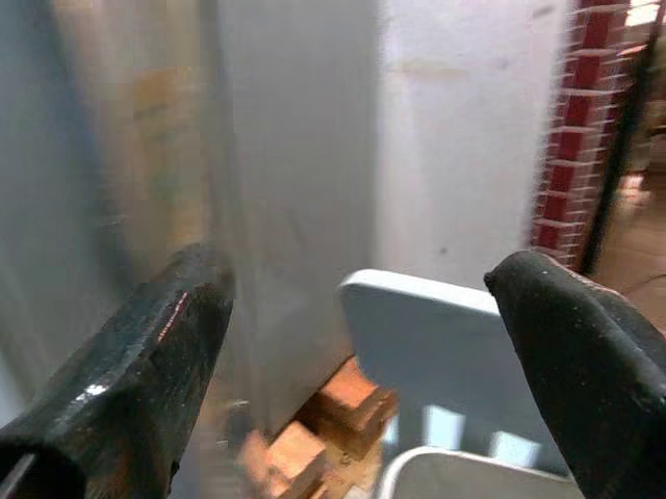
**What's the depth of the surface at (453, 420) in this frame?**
~53.6 centimeters

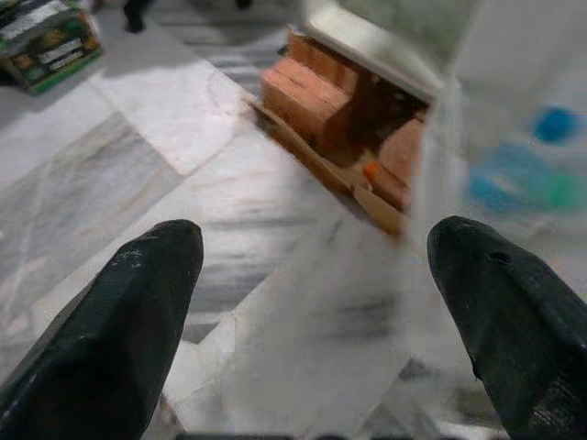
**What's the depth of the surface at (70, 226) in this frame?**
~84.9 centimeters

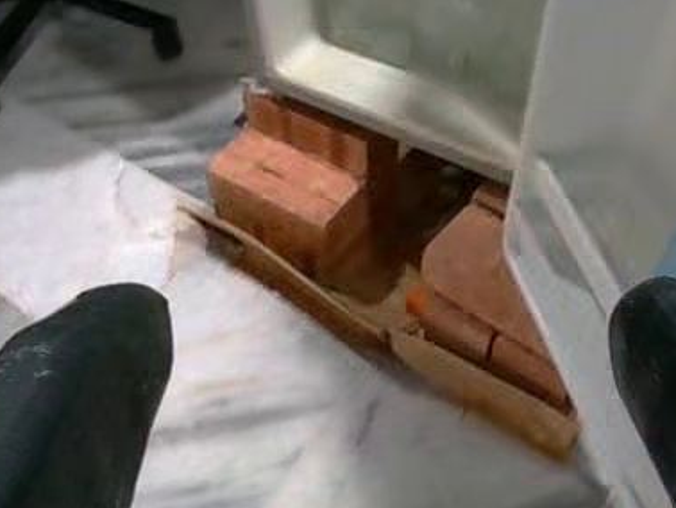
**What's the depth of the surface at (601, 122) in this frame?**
~49.6 centimeters

